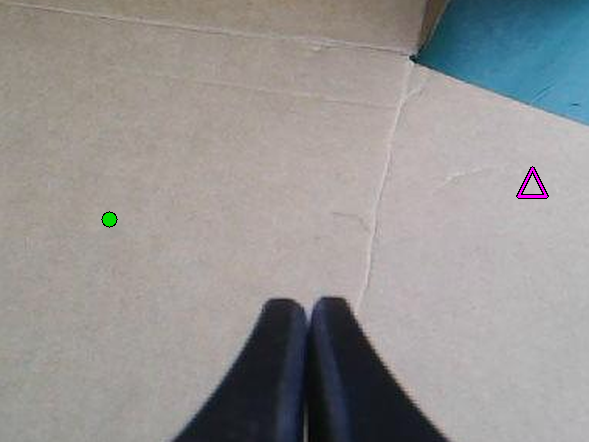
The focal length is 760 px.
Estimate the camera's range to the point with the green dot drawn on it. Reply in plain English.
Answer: The point with the green dot drawn on it sits 0.286 metres from the camera.
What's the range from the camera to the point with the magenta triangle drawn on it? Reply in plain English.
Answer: From the lens, the point with the magenta triangle drawn on it is about 0.289 metres away.
